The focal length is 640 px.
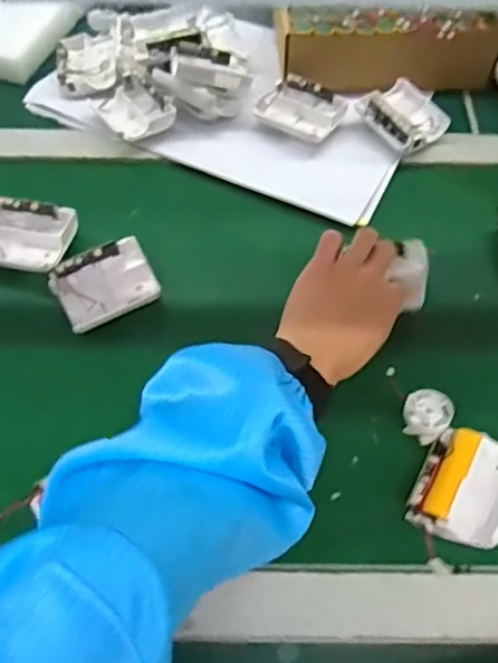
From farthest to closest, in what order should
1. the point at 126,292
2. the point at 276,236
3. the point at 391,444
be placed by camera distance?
the point at 276,236, the point at 126,292, the point at 391,444

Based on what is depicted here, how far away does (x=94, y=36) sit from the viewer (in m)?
0.740

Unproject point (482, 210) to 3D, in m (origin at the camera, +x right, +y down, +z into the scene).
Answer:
(0.237, -0.123, 0.636)

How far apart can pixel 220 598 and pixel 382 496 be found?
5.53 inches

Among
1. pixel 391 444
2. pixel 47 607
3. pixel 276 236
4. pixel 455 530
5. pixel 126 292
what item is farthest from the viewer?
pixel 276 236

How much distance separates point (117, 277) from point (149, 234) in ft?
0.262

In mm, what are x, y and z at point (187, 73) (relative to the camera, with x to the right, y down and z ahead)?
(-63, -262, 640)

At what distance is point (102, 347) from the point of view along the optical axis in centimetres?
53.9

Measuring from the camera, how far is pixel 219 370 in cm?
35.9

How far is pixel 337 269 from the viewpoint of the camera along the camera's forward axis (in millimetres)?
465

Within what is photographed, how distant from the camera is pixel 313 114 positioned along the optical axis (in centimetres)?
66.5

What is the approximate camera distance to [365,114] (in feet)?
2.164

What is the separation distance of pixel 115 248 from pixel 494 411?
13.87 inches

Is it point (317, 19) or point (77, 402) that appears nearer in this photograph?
point (77, 402)

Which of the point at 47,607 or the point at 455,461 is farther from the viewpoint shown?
the point at 455,461

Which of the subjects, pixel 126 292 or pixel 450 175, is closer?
pixel 126 292

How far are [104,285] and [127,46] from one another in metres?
0.304

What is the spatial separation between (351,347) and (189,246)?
0.246m

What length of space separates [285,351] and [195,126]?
354mm

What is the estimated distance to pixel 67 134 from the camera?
2.227 feet

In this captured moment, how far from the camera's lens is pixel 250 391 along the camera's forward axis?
0.339 m

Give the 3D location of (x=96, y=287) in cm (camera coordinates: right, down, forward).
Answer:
(-13.4, -3.9, 56.2)

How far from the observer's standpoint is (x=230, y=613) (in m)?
0.440
